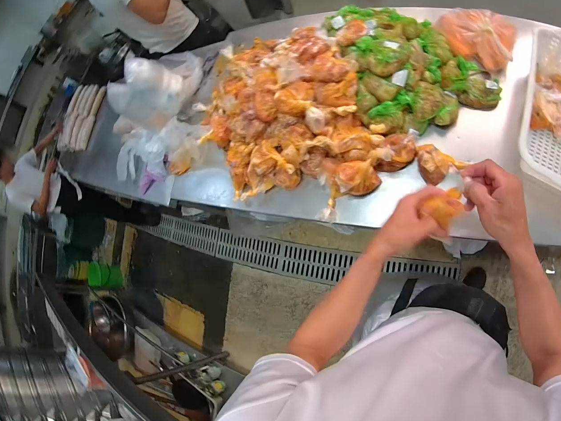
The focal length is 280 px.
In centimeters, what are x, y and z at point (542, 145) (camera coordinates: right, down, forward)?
(59.3, -14.6, 39.7)

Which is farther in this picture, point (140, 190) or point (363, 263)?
point (140, 190)

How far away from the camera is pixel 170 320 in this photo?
1885 mm

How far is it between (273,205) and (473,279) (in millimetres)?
1055

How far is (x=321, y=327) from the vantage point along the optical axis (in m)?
0.39

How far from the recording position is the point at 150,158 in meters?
0.90

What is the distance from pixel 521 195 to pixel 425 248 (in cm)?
113.5

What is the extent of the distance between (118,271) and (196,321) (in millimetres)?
955

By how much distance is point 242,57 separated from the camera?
0.71 meters

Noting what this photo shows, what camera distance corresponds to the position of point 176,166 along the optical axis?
879 mm

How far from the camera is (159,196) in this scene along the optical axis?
36.89 inches

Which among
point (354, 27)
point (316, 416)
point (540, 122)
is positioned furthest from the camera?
point (354, 27)

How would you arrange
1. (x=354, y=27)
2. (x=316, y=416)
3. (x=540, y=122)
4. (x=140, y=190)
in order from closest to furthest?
(x=316, y=416) < (x=540, y=122) < (x=354, y=27) < (x=140, y=190)

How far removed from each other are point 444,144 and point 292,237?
1165mm

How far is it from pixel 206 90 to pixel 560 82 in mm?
1145

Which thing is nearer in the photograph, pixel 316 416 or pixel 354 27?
pixel 316 416

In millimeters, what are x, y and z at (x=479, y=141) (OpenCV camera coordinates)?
(452, -158, 492)

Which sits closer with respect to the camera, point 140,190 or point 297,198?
point 297,198

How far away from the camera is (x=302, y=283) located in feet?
4.97

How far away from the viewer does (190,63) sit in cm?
91.7

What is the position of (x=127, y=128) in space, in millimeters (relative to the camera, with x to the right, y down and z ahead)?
(-665, -328, 1002)

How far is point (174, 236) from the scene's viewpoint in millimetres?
2049

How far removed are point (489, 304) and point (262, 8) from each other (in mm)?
1712
